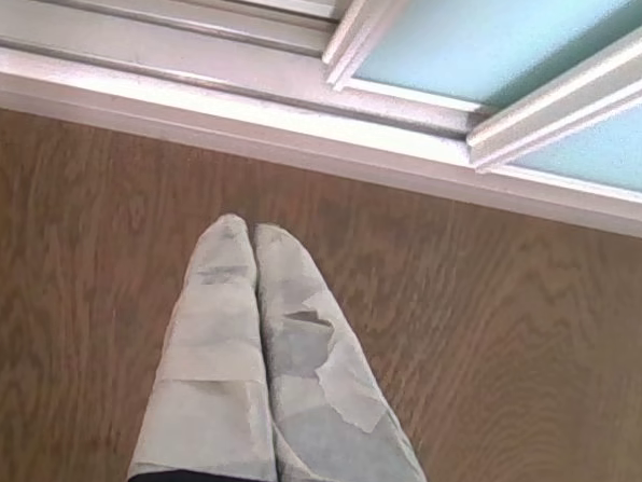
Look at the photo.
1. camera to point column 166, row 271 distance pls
The z-distance from the camera to point column 166, row 271 is 54.4 cm.
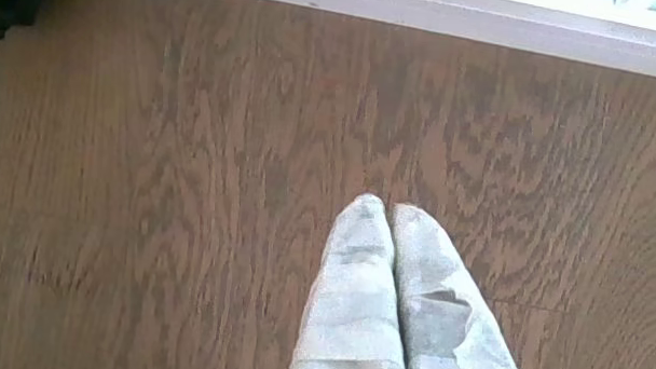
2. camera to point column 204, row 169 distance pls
The z-distance from the camera to point column 204, row 169 is 56.4 cm.
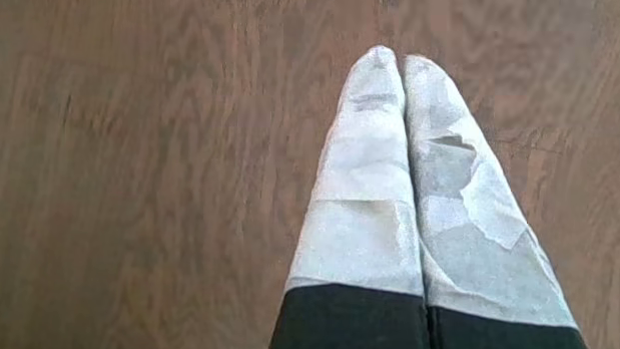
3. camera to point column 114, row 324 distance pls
The z-distance from the camera to point column 114, row 324 is 57.0 cm.
